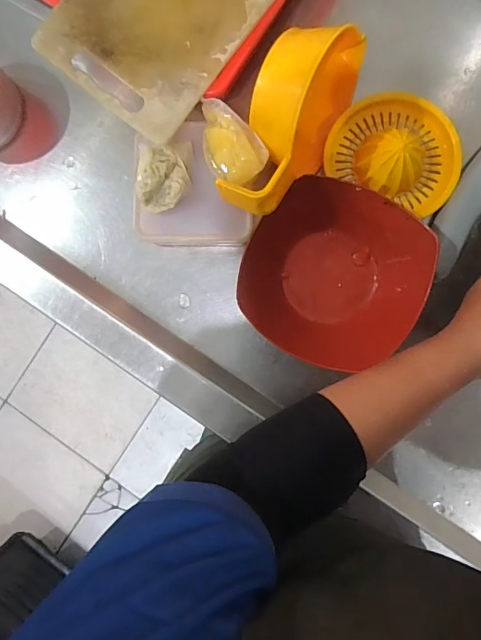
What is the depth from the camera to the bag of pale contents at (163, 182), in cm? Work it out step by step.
Opposite edges: (164, 146), (164, 212)
True size parallel to the image plane ≈ 6.2 cm
Size in the image = 212 - 146 = 66 px
Focal length ≈ 430 px
Distance from the camera = focal length × true size / size in the image = 430 × 6.2 / 66 = 40.4 cm
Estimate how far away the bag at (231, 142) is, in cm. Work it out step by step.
Opposite edges: (202, 102), (266, 166)
True size parallel to the image plane ≈ 8.3 cm
Size in the image = √((266 - 202)² + (166 - 102)²) = 91 px
Distance from the camera = focal length × true size / size in the image = 430 × 8.3 / 91 = 39.2 cm
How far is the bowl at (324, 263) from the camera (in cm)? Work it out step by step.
Opposite edges: (252, 234), (418, 317)
True size parallel to the image plane ≈ 18.7 cm
Size in the image = √((418 - 252)² + (317 - 234)²) = 186 px
Distance from the camera = focal length × true size / size in the image = 430 × 18.7 / 186 = 43.2 cm
